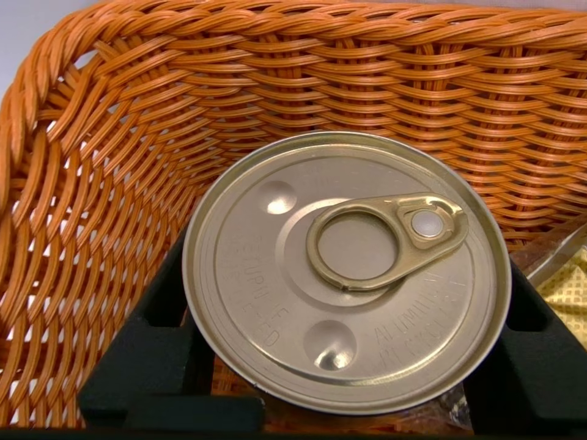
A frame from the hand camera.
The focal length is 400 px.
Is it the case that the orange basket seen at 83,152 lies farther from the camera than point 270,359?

Yep.

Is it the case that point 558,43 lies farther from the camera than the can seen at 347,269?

Yep.

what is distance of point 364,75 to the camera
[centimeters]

14.9 centimeters.

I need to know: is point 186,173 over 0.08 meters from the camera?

Yep.

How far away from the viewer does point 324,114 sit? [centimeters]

16.1 centimeters.

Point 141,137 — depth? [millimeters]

164 millimeters.

